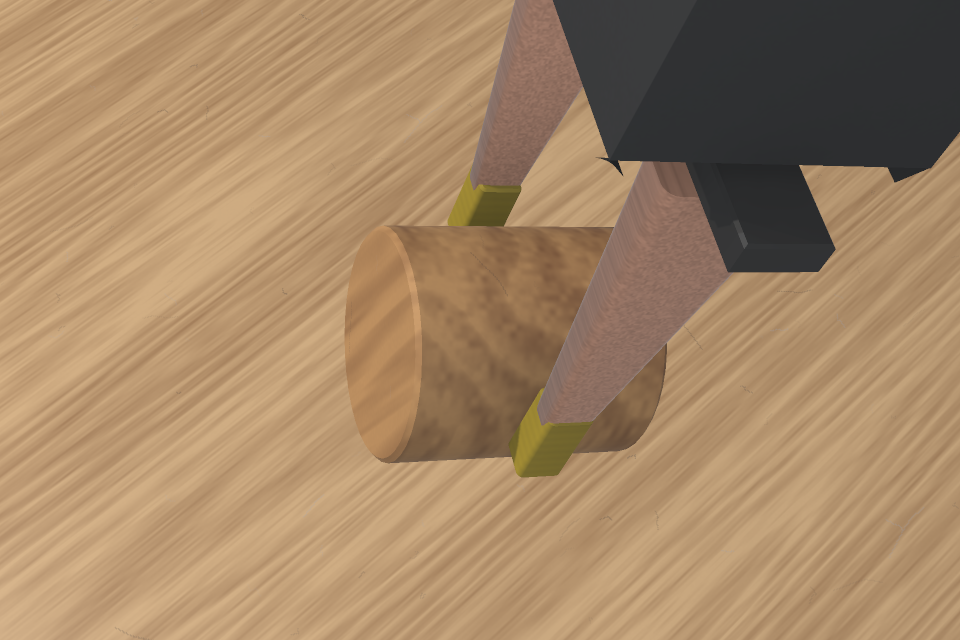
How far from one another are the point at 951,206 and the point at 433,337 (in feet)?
1.04

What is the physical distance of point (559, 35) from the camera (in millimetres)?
261

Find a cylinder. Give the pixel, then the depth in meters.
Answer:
(472, 339), 0.268 meters

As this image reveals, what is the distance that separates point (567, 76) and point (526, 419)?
0.197 feet

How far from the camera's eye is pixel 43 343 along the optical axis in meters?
0.49

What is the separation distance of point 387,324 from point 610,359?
0.163ft

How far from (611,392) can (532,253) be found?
0.04 meters

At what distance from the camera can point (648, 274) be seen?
0.23 metres

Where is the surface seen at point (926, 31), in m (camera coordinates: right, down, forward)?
(0.054, -0.035, 0.188)

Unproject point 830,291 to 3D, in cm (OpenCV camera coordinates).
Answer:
(11.5, -0.9, 51.2)

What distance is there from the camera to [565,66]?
26.8cm

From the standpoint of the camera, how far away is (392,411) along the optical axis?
277 millimetres

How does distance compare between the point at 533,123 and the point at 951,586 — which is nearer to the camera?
the point at 533,123

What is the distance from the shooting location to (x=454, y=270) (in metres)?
0.27

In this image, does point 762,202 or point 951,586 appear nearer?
point 762,202

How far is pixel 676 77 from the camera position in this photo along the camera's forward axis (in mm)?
184

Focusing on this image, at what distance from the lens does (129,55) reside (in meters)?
0.55

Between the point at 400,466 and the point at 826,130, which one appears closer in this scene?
the point at 826,130
